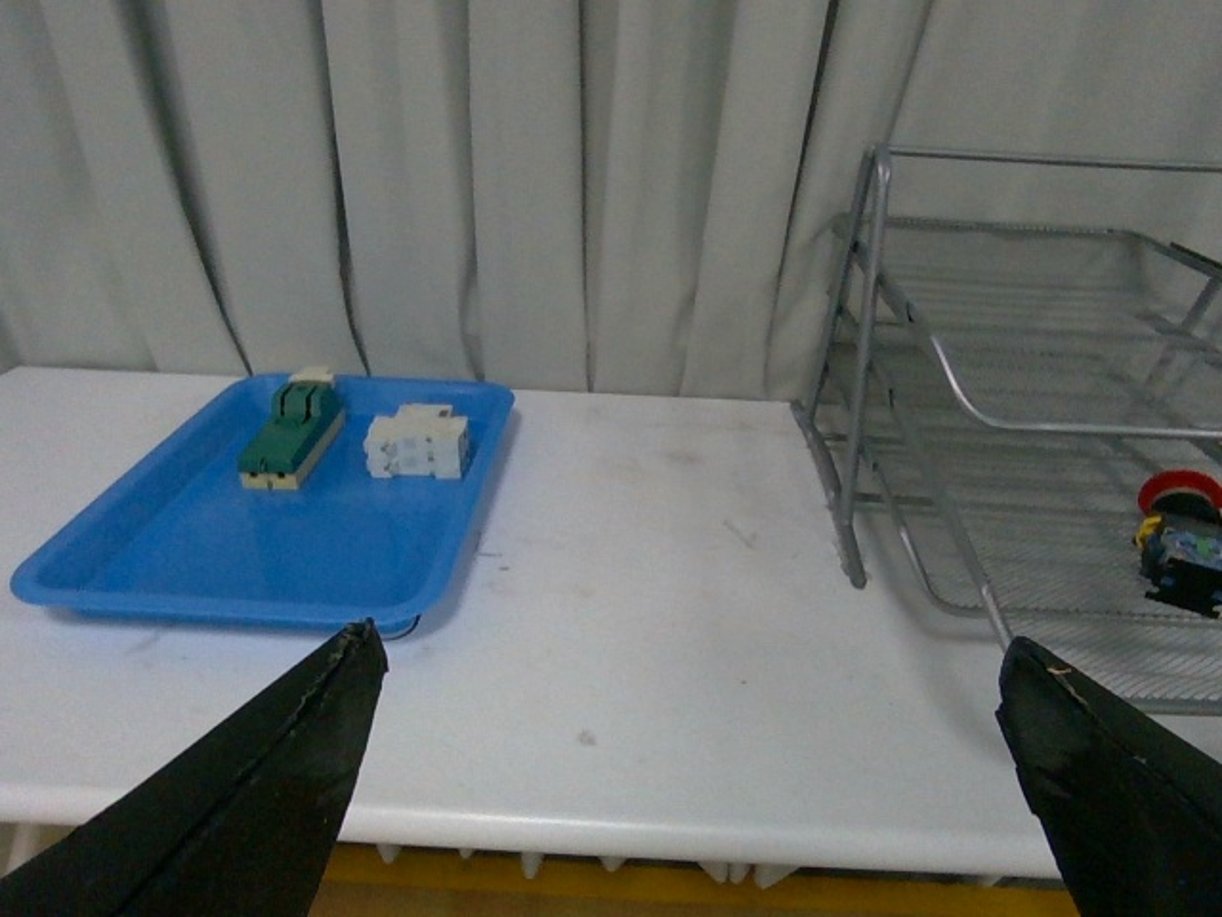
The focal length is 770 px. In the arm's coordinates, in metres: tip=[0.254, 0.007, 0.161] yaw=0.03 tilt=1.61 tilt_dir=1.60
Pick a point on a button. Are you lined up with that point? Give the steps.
Button: at (1179, 541)
Going straight down, the gripper lands: below the image
Error right in the image ≈ 0.275 m
Error up in the image ≈ 0.231 m
Image right, in the arm's axes = (cos(yaw), sin(yaw)) = (cos(0.03), sin(0.03)) = (1.000, 0.030)
Image up, in the arm's axes = (-sin(yaw), cos(yaw)) = (-0.030, 1.000)
Move = error right × image right + error up × image up = 0.275 × (1.000, 0.030) + 0.231 × (-0.030, 1.000) = (0.268, 0.239) m
Goal = tip + move = (0.254, 0.007) + (0.268, 0.239) = (0.522, 0.246) m
Distance to move = √(0.268² + 0.239²) = 0.359 m
Lined up (within 0.02 m)? 0.359 ≥ 0.02, so no
